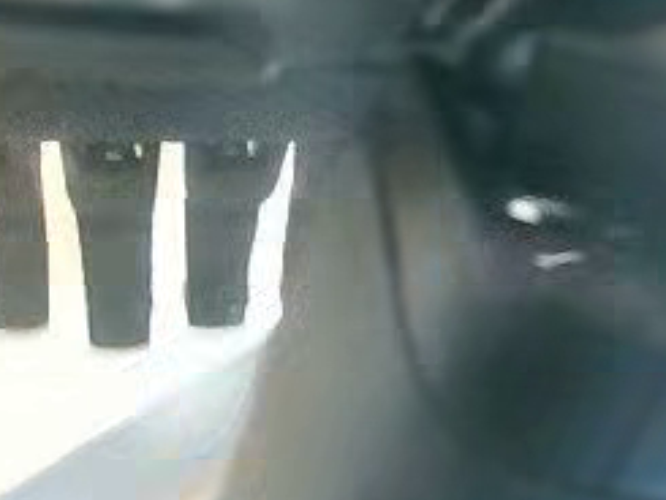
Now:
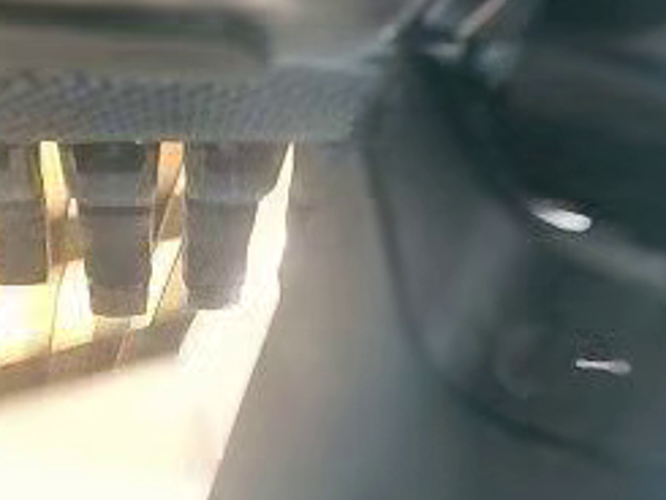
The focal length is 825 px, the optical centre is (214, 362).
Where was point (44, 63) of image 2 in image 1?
on the gripper
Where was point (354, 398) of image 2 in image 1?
moved
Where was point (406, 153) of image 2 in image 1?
on the gripper
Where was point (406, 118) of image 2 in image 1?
on the gripper
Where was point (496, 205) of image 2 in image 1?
on the gripper
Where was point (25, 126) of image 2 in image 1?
on the gripper
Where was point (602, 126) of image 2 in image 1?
on the gripper
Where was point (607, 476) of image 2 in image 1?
on the gripper
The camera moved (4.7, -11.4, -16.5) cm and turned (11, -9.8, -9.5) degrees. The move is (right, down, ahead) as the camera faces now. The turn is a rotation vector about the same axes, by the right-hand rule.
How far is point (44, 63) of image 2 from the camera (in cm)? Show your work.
Match in image 1: it moves with the camera, so can't triangulate
Depth ≈ 6.1 cm
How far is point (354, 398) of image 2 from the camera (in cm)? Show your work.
Match in image 1: it moved, so can't triangulate
Depth ≈ 5.5 cm
